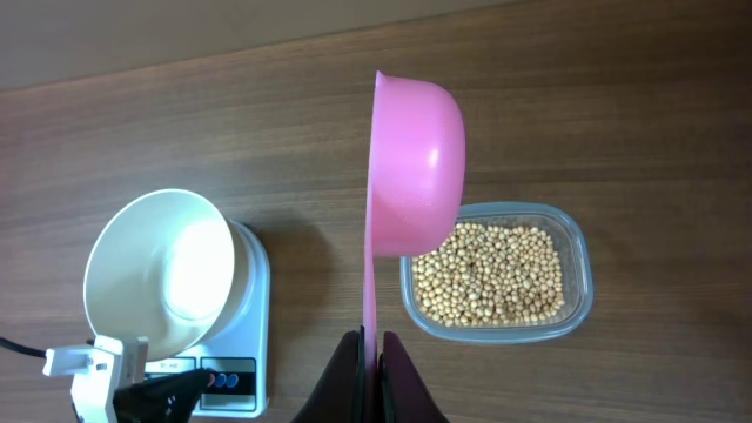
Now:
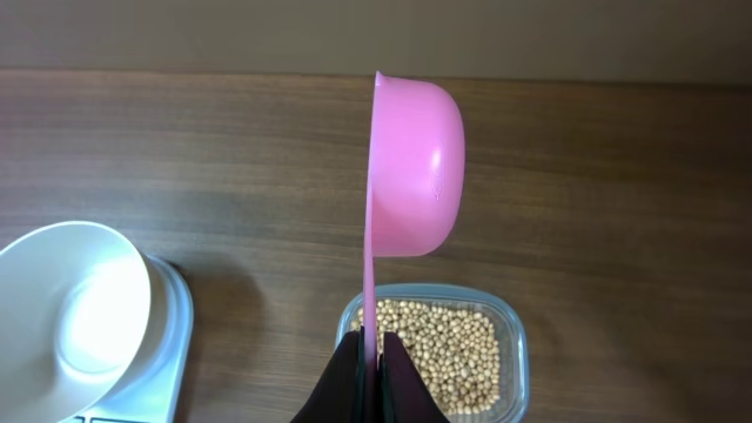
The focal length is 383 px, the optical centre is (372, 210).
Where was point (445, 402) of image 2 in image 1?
[511, 311]
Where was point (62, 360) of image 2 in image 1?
[169, 310]
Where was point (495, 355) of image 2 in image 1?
[556, 265]
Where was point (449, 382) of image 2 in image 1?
[513, 293]
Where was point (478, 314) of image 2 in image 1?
[535, 229]
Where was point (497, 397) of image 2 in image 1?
[562, 303]
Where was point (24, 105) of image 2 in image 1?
[97, 107]
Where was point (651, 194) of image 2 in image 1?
[711, 88]
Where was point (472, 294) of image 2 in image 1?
[529, 207]
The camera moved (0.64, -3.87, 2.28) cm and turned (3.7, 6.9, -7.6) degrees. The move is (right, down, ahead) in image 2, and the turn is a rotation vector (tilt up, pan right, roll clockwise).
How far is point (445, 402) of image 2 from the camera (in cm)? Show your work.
In image 1: (511, 311)
Lens distortion: small
With the camera's turn undone = (511, 311) rotated by (-3.7, -6.9, 7.6) degrees = (447, 348)
Disparity in y = 348 - 402 = -54 px
Pixels from centre = 348 - 210 = 138 px
Depth = (focal length * move down - pixels from centre * move ahead) / disparity = (383 * (-3.87) - 138 * 2.28) / (-54) = (-1482.21 - 314.64) / (-54) = -1796.85 / (-54) = 33.3 cm
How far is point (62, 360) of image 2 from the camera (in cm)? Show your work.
In image 1: (169, 310)
Lens distortion: small
With the camera's turn undone = (169, 310) rotated by (-3.7, -6.9, 7.6) degrees = (86, 312)
Disparity in y = 312 - 360 = -48 px
Pixels from centre = 312 - 210 = 102 px
Depth = (focal length * move down - pixels from centre * move ahead) / disparity = (383 * (-3.87) - 102 * 2.28) / (-48) = (-1482.21 - 232.56) / (-48) = -1714.77 / (-48) = 35.7 cm
